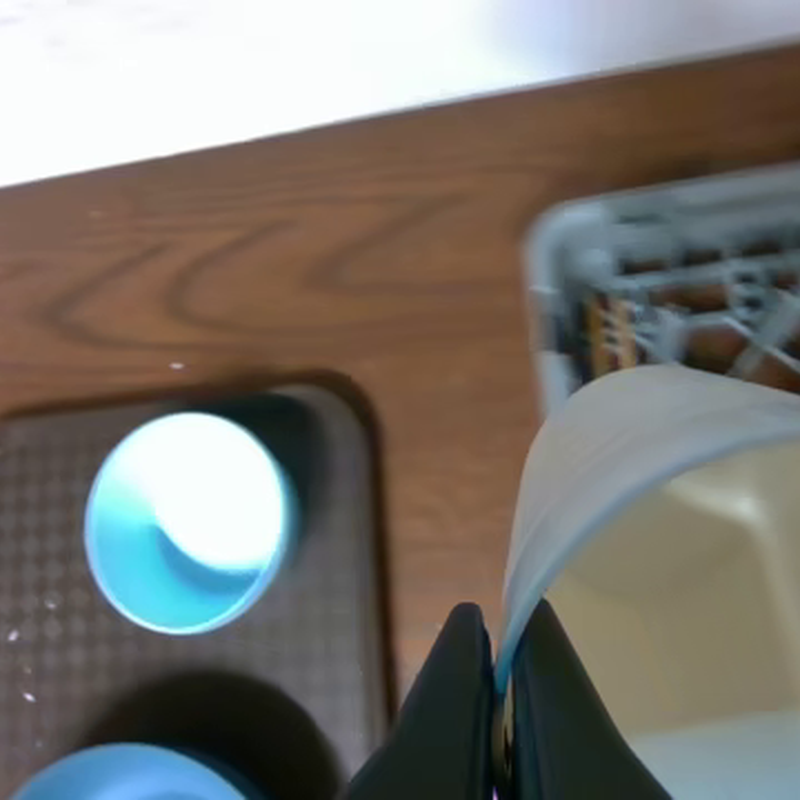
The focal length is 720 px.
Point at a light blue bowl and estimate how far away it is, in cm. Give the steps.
Location: (178, 592)
Opposite edges: (109, 600), (263, 446)
Size in the image = √((263 − 109)² + (600 − 446)²) = 218 px
True size ≈ 12.0 cm
Distance = focal length × true size / size in the image = 720 × 12.0 / 218 = 39.6 cm
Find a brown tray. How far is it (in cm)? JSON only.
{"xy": [258, 692], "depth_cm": 42.1}
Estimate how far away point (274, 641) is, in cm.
42.5
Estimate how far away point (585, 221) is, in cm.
33.6
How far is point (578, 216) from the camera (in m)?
0.335
